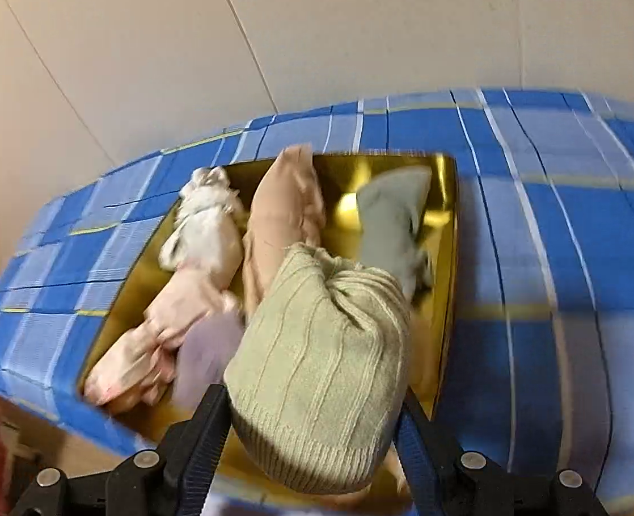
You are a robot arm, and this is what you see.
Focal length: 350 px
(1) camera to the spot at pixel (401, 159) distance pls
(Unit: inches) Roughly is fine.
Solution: 12 in, roughly.
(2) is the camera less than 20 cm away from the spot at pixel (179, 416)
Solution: nope
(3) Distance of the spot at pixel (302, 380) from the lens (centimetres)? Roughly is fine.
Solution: It's roughly 9 cm from the lens.
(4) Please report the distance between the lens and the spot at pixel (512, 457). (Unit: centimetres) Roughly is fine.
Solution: Depth: 17 cm.
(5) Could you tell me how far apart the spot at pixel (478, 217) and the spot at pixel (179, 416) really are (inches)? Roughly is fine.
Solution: 12 in
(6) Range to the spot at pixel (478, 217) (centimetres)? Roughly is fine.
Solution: Estimated at 29 cm.
